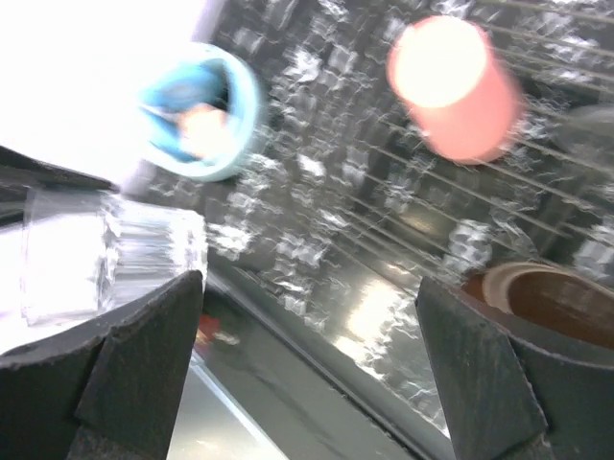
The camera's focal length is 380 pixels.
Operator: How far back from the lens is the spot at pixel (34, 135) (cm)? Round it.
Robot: Its depth is about 58 cm.
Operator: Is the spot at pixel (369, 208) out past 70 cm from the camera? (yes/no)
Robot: no
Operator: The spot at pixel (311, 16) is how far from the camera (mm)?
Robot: About 518 mm from the camera.
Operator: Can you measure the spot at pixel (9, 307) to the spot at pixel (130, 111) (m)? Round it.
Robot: Best guess: 0.56 m.
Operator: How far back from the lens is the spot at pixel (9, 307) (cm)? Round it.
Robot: The camera is 19 cm from the spot at pixel (9, 307).
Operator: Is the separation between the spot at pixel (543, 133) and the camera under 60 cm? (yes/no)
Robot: yes
